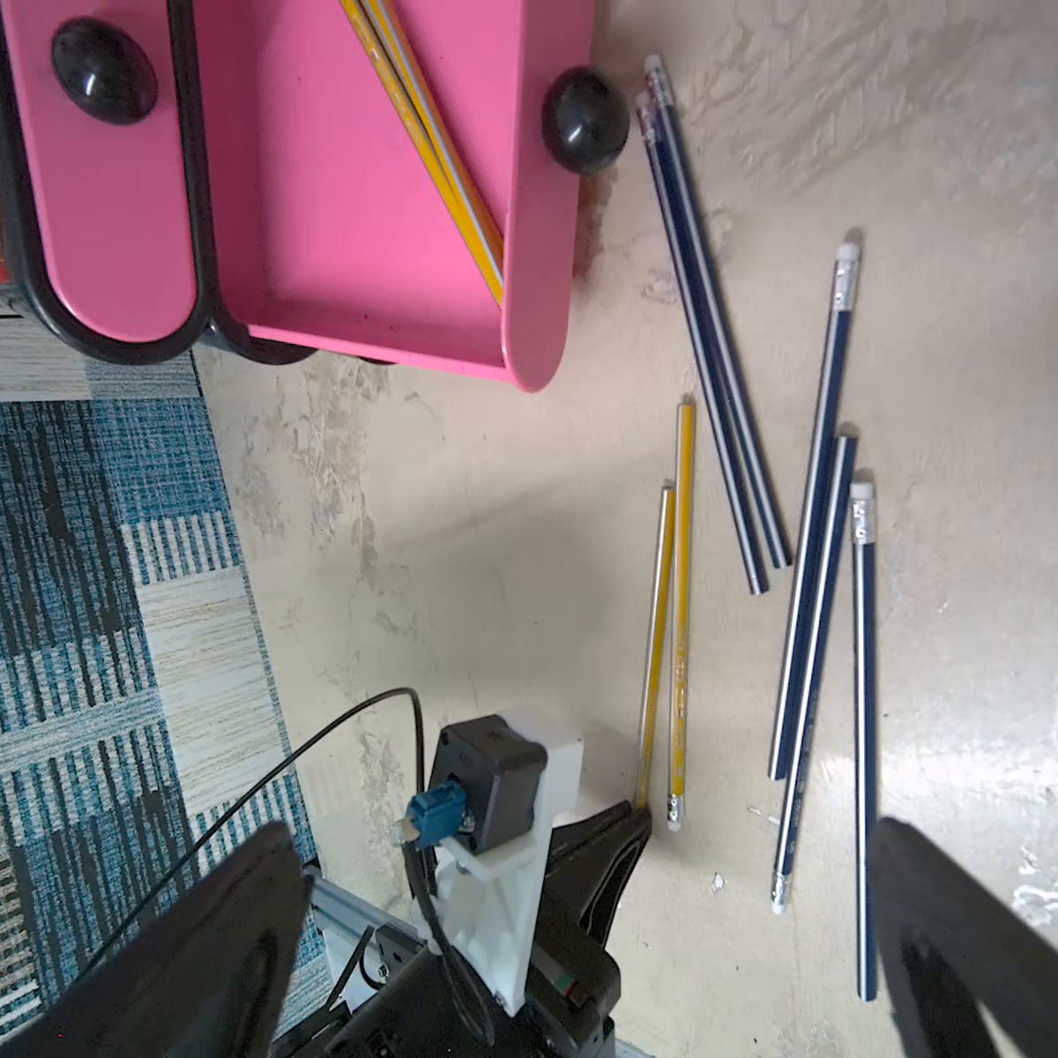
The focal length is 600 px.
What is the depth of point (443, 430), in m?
0.380
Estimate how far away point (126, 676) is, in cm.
67.7
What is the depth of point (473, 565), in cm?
38.0
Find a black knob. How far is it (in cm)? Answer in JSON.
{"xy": [584, 115], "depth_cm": 20.3}
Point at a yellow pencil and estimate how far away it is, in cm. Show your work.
Position in the image: (684, 413)
Edges: (674, 830), (686, 400)
Apparent size = sqrt((686 - 674)**2 + (830 - 400)**2) = 430 px
Physical size ~ 19.5 cm
Distance from the camera = focal length * physical size / apparent size = 600 * 19.5 / 430 = 27.2 cm
